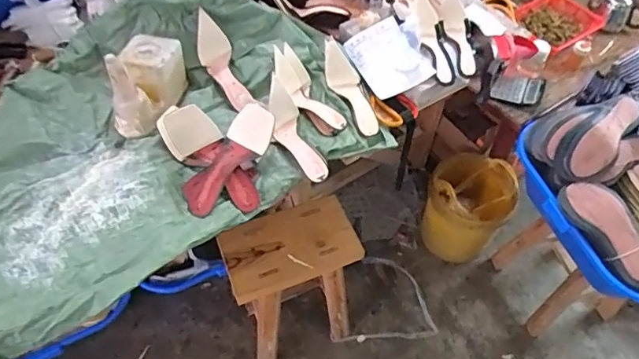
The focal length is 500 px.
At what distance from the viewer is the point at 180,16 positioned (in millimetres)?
1090

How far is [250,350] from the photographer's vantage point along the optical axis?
148.2 cm

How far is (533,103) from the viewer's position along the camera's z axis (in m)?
1.51

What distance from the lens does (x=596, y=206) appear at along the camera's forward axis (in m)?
1.05

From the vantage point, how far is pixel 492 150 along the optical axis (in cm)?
164.4

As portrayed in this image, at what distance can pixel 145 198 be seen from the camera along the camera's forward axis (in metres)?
0.92

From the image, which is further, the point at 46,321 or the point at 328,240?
the point at 328,240

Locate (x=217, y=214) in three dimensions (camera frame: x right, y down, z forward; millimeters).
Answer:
(-190, 64, 927)

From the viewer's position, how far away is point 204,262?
1466 millimetres

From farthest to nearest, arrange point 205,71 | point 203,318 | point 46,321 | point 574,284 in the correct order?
point 203,318 → point 574,284 → point 205,71 → point 46,321

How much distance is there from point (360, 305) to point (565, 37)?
1151 millimetres

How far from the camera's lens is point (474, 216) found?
1.50 meters

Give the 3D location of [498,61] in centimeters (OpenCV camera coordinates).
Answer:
(43.0, -28.3, 117.9)

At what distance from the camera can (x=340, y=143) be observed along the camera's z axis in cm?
104.5

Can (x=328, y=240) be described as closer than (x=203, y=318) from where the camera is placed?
Yes

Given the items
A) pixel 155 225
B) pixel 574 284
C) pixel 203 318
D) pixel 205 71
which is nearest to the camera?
pixel 155 225

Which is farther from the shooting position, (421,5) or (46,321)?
(421,5)

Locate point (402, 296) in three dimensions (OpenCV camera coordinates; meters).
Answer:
(0.269, 0.380, 1.601)

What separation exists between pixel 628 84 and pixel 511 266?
2.428ft

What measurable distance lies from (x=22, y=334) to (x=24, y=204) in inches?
10.14

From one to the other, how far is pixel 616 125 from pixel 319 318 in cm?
98.1

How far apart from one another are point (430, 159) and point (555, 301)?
0.72m

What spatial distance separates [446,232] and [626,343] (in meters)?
0.66
